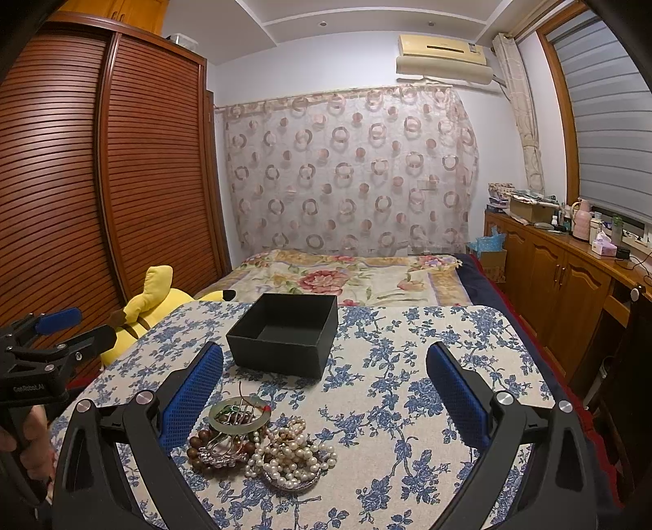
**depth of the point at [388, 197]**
204.6 cm.

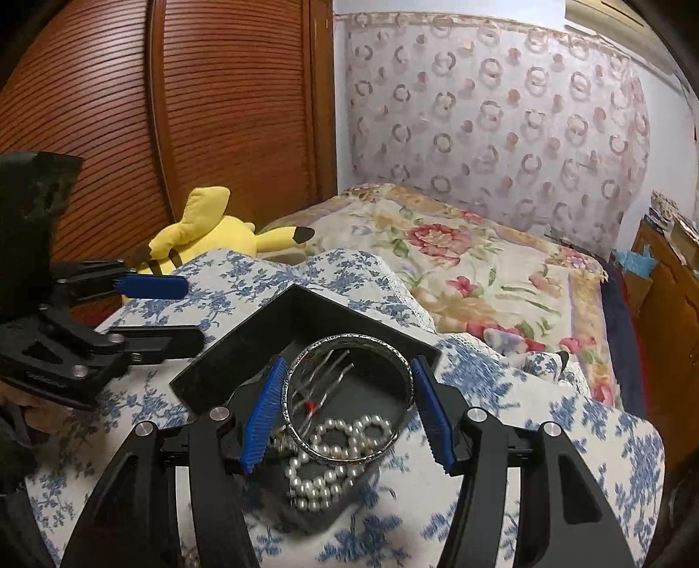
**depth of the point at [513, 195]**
151.3 cm.

